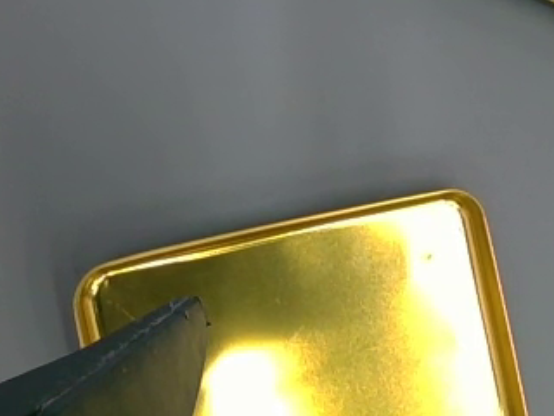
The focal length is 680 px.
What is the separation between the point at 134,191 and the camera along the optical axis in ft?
0.945

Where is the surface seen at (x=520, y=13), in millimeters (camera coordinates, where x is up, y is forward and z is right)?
(93, 309, 115)

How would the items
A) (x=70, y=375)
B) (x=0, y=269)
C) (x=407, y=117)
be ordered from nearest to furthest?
(x=70, y=375) → (x=0, y=269) → (x=407, y=117)

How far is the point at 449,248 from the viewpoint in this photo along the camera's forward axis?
301mm

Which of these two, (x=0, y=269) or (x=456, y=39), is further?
(x=456, y=39)

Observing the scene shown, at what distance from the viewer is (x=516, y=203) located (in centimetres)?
30.7

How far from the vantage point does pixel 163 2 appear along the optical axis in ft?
0.953

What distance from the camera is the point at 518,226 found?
0.307m

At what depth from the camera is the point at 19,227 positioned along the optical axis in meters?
0.283

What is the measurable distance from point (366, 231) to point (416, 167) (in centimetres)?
3.8

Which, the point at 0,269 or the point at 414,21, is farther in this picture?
the point at 414,21

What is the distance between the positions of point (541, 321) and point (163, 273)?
175mm

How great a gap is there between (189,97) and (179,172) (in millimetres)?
31

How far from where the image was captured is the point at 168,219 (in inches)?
11.38

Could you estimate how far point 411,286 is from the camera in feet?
0.981

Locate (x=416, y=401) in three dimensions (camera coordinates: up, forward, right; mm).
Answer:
(-88, 298, 63)

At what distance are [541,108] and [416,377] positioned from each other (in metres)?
0.140

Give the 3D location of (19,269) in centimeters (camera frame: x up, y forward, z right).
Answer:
(-2.4, 28.2, -9.8)

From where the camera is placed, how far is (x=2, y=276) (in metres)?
0.282

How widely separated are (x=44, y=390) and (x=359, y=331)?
21.1cm

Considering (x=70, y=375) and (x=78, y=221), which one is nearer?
(x=70, y=375)

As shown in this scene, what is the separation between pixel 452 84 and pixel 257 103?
0.295 ft

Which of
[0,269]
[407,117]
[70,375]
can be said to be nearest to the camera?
[70,375]
